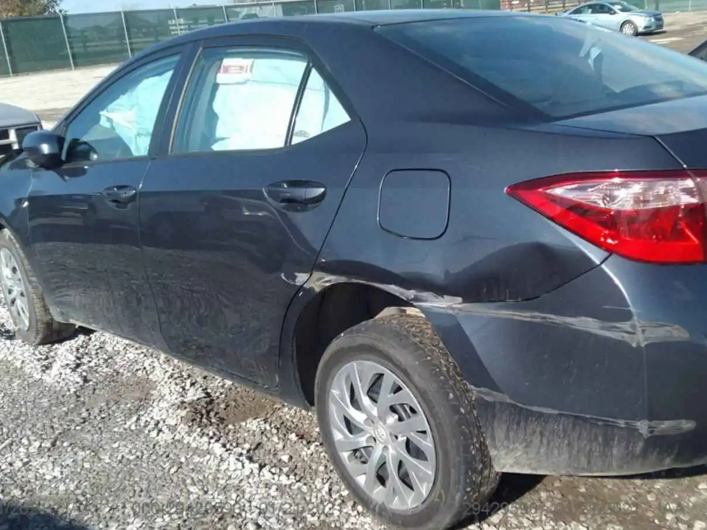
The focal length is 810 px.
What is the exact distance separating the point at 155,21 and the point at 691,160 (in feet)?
125

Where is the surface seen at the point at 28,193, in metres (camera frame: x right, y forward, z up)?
(-1.68, 4.38, 0.37)

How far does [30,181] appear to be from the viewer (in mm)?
4398

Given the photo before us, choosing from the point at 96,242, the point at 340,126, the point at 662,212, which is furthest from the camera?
the point at 96,242

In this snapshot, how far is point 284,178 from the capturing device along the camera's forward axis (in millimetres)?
2825

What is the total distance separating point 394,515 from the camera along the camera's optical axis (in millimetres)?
2693

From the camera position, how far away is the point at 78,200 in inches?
155

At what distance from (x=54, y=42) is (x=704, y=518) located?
119 feet

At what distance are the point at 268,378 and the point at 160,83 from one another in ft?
4.73

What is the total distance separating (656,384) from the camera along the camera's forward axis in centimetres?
204

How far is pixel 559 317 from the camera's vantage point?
2.14m

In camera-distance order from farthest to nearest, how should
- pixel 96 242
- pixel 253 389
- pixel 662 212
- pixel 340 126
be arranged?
1. pixel 96 242
2. pixel 253 389
3. pixel 340 126
4. pixel 662 212

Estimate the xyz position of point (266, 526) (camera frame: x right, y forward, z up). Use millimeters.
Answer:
(-308, 2878, -928)

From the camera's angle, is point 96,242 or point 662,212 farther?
point 96,242

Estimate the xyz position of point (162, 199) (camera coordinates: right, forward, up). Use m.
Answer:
(-0.76, 3.35, 0.26)

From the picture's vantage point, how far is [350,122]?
271cm

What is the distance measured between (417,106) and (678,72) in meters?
1.11

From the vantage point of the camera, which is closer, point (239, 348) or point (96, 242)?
point (239, 348)

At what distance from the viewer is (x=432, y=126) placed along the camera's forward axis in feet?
8.07

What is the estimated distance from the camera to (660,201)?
201 centimetres

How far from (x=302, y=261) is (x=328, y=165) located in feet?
1.09

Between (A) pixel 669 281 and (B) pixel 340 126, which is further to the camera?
(B) pixel 340 126

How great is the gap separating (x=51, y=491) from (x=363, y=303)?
1488 mm
